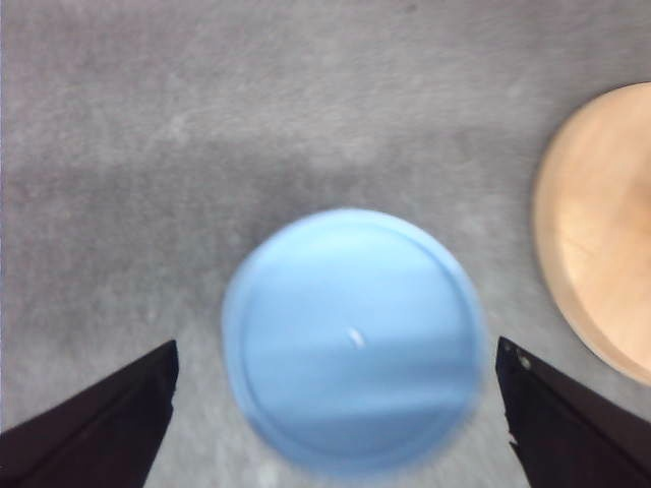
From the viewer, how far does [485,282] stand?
0.218 m

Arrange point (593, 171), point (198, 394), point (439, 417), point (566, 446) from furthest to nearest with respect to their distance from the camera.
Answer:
1. point (593, 171)
2. point (198, 394)
3. point (439, 417)
4. point (566, 446)

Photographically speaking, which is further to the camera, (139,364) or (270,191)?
(270,191)

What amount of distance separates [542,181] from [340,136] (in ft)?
0.327

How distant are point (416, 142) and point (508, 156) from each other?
46 millimetres

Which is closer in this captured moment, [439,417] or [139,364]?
[139,364]

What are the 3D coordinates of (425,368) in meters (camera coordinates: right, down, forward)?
(0.027, 0.038, 0.142)

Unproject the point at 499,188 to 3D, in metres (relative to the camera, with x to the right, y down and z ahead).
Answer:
(0.078, -0.027, 0.226)

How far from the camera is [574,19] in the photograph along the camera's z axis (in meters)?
0.242

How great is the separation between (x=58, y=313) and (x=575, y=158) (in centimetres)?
24.3

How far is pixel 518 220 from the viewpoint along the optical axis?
0.224m

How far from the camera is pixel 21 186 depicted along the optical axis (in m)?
0.202

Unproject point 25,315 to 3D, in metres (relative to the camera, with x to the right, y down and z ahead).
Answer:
(-0.132, 0.030, 0.196)

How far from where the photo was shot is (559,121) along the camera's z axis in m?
0.234

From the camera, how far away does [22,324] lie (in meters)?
0.195

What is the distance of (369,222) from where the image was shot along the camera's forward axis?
146 millimetres

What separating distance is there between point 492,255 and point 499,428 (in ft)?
0.258

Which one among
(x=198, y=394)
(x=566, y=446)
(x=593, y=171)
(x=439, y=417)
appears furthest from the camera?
(x=593, y=171)

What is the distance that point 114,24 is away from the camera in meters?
0.216

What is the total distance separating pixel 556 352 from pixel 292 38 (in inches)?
7.69

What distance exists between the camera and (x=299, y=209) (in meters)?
0.214

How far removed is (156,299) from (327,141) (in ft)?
0.345
